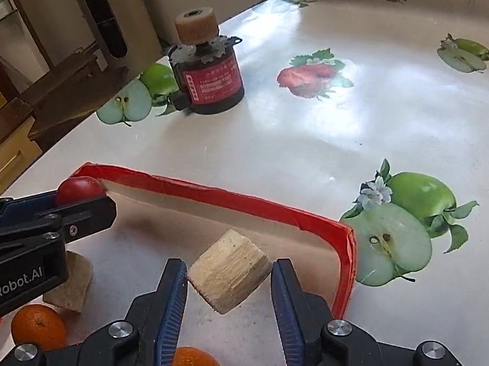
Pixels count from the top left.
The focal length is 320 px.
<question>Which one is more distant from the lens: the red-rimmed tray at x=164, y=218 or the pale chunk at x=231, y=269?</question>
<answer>The red-rimmed tray lies farther out.</answer>
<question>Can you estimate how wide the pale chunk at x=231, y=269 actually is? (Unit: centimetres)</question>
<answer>2.7 centimetres wide.</answer>
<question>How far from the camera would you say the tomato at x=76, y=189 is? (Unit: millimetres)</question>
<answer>About 178 millimetres.</answer>
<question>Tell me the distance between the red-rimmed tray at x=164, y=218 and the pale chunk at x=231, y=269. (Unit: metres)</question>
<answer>0.112 metres</answer>
